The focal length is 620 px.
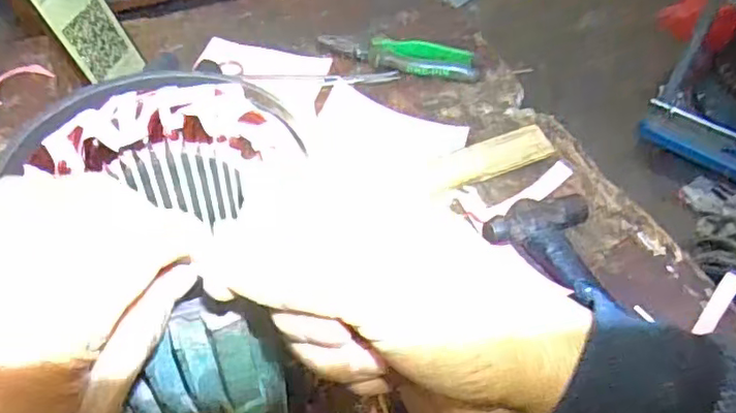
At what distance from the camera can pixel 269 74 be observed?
0.74m

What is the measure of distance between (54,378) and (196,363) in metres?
0.13

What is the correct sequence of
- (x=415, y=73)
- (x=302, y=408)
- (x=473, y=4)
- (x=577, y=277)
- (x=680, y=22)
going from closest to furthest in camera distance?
(x=302, y=408)
(x=577, y=277)
(x=415, y=73)
(x=680, y=22)
(x=473, y=4)

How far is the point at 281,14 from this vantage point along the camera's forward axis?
81.5 cm

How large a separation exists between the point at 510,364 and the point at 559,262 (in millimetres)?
365

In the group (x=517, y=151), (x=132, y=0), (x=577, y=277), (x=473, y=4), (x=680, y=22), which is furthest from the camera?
(x=473, y=4)

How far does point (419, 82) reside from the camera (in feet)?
2.41

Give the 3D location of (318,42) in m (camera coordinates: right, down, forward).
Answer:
(-0.061, -0.205, 0.775)

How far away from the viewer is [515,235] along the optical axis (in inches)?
22.18

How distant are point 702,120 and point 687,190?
17.1 cm

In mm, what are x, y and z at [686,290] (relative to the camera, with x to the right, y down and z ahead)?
(287, 76, 557)

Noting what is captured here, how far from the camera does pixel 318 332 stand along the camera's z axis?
0.771 feet

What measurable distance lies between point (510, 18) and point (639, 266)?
164.8 cm

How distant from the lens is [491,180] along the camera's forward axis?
0.64m

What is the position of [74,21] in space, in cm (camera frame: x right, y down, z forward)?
(-26.3, -16.7, 55.6)

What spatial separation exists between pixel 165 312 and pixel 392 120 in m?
0.48

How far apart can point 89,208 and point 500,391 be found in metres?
0.15

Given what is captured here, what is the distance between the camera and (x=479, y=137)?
67.4cm

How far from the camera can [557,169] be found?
0.63 meters

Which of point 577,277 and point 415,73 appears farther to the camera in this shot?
point 415,73

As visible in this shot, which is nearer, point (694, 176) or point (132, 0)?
point (694, 176)

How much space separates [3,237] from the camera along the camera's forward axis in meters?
0.19

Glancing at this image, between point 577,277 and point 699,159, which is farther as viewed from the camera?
point 699,159
